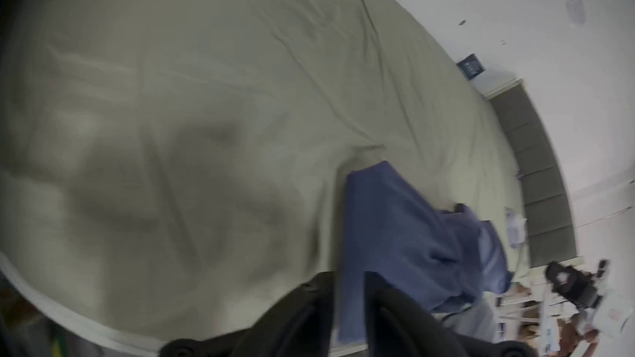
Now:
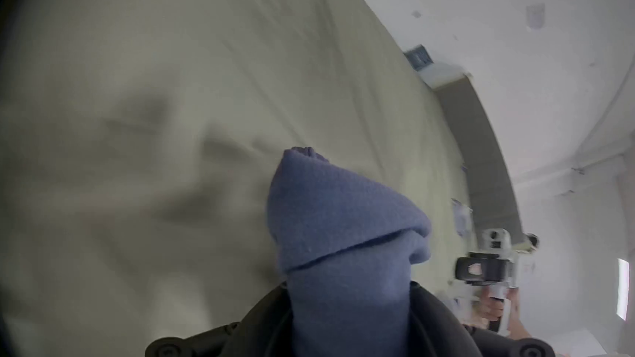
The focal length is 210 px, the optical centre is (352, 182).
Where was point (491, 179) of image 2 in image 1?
[546, 188]
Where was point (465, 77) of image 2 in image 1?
[518, 83]
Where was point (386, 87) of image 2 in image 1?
[422, 74]
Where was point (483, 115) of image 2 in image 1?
[537, 121]
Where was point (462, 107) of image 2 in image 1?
[516, 114]
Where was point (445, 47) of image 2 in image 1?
[493, 50]
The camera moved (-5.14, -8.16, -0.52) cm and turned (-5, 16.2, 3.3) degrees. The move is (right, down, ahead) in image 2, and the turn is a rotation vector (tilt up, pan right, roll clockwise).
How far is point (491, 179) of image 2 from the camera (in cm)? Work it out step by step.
Same point in image 1: (546, 188)
Lens distortion: too large to triangulate
Depth by eye ≈ 107.9 cm
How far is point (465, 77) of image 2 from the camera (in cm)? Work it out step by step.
Same point in image 1: (518, 83)
Lens distortion: too large to triangulate
Depth by eye ≈ 123.1 cm
